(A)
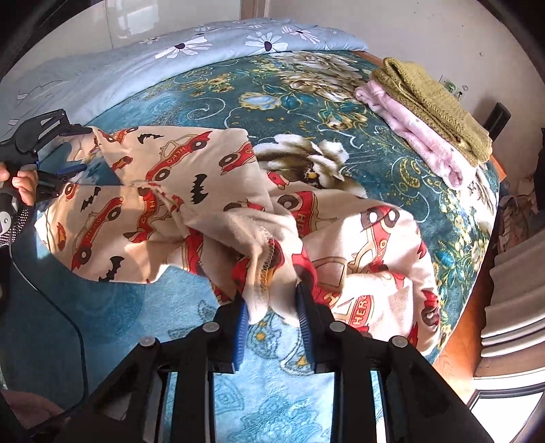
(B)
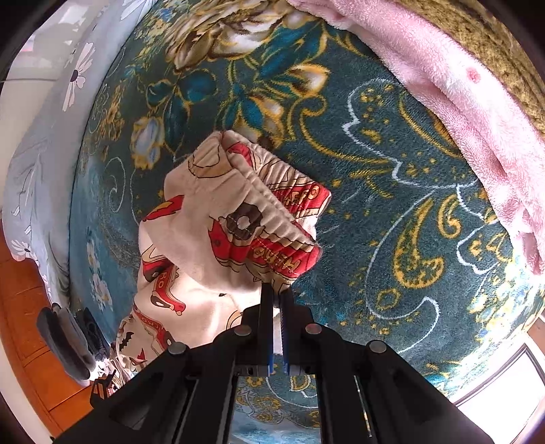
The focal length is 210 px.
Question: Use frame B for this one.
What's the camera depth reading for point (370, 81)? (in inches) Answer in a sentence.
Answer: That's 3.8 in.

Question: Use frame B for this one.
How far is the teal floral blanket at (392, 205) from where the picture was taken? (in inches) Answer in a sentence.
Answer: I'd estimate 4.3 in.

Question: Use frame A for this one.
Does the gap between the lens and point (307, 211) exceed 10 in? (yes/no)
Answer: No.

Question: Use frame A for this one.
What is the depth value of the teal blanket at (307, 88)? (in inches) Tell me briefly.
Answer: About 14.0 in from the camera.

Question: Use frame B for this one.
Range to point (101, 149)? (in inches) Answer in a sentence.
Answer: Point (101, 149) sits about 8.7 in away.

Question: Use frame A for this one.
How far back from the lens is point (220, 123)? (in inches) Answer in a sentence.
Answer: I'd estimate 11.3 in.

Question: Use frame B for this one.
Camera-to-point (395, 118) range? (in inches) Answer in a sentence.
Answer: Point (395, 118) sits about 3.8 in away.

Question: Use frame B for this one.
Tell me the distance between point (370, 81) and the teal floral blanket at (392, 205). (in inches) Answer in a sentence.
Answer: That's roughly 3.2 in.

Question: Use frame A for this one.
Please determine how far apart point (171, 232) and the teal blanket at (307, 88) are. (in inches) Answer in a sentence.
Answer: It's about 15.1 in.

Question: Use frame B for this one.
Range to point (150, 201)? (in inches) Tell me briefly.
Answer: Approximately 7.4 in.

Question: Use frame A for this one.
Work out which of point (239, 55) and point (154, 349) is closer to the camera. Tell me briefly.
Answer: Closer: point (154, 349)

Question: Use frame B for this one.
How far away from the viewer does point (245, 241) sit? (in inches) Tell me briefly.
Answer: About 4.6 in.

